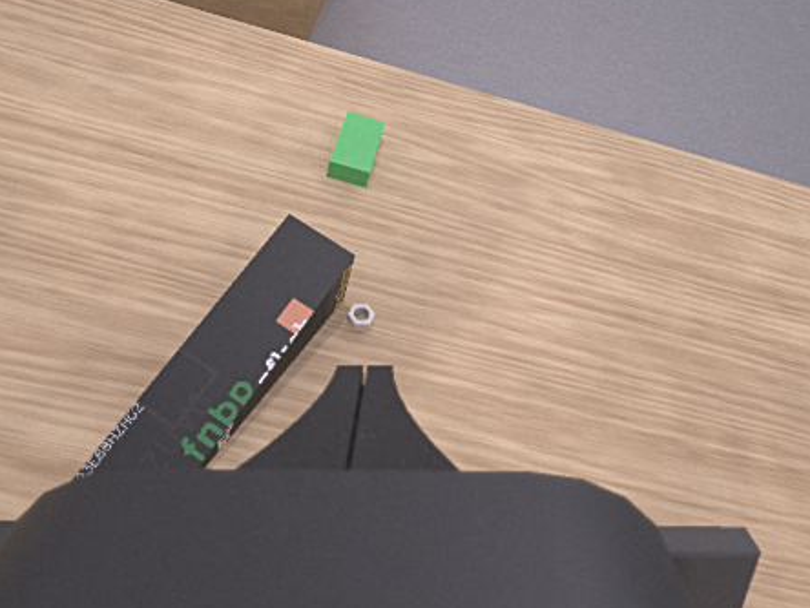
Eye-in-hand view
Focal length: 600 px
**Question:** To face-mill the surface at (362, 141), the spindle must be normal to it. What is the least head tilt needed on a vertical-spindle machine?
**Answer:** 0 deg

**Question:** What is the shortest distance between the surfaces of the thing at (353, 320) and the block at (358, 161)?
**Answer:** 92mm

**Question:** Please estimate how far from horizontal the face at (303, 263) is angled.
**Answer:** 16 deg

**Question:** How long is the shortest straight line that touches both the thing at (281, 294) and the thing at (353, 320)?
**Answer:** 7mm

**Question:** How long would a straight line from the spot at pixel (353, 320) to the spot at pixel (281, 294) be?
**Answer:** 47mm

